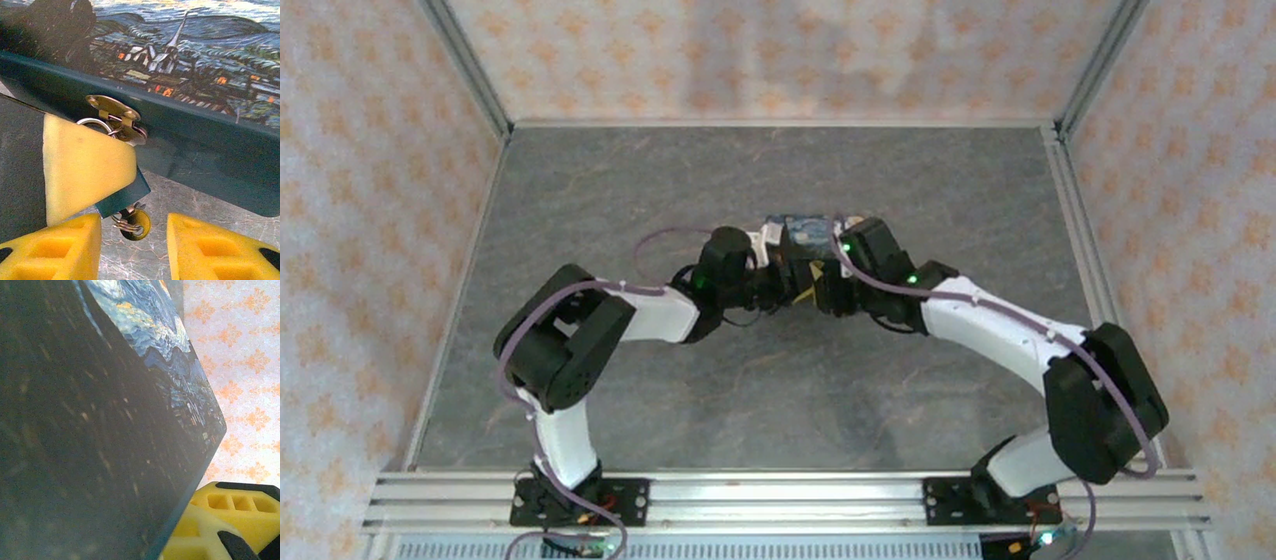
i need the depth for the key at <136, 225>
In inches, please.

4.6

The point at <266, 207> or the brass hasp at <112, 112>, which one's closer?

brass hasp at <112, 112>

By what amount is the point at <192, 197> deeper than the point at <239, 189> in inches?

2.2

How much distance separates the camera from the padlock at <126, 195> in inches?

4.2

Which lies at the greater depth: the point at <6, 11> or the starry-night tin at <207, 76>?

point at <6, 11>

What's the range from the camera to the point at <199, 103> in inches?

3.1

Give me the range from the camera to the point at <7, 14>. In inches, please.

4.7

Given 5 in, is the point at <222, 119> nearer the camera than that? Yes or no?

yes

